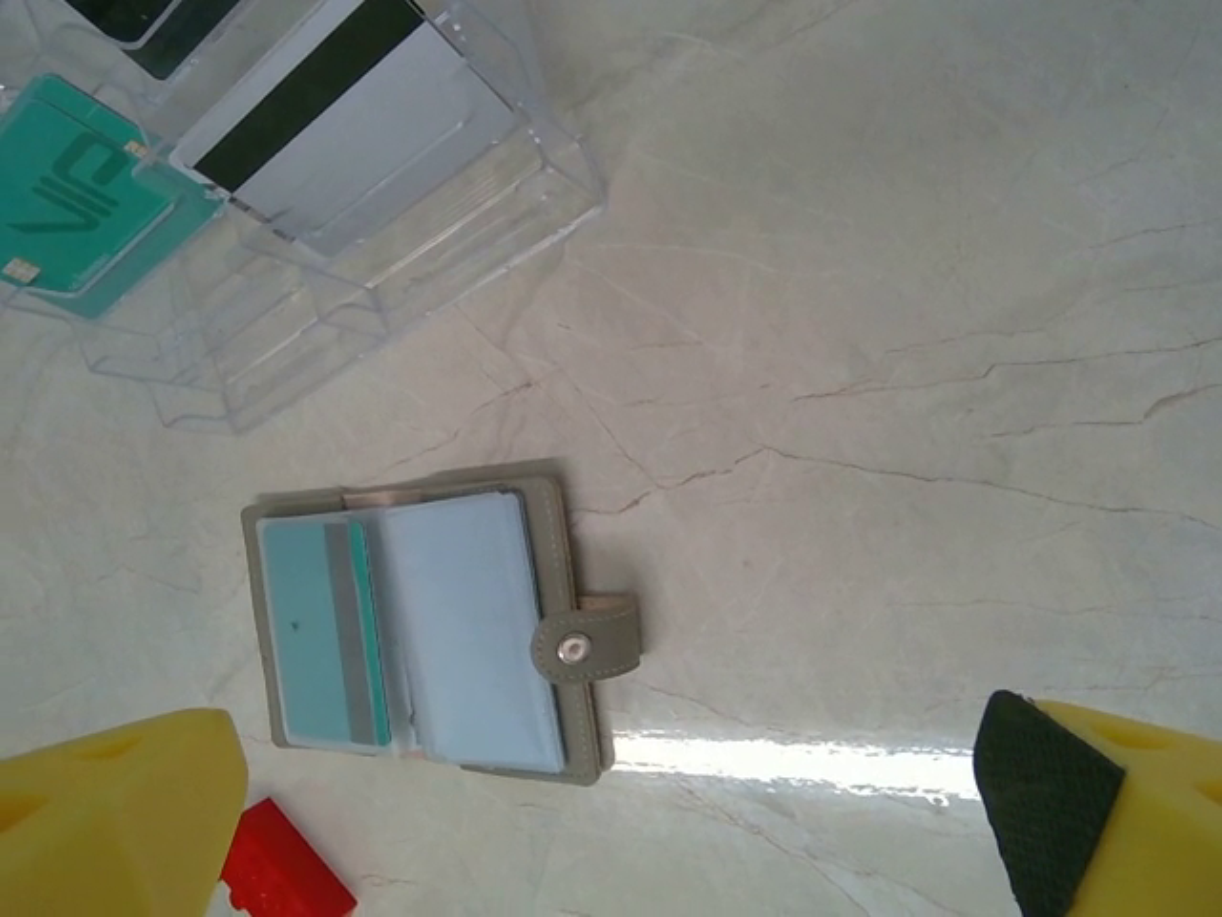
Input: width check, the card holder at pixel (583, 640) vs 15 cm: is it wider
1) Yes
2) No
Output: 2)
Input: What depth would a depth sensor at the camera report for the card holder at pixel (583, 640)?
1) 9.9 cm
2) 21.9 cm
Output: 2)
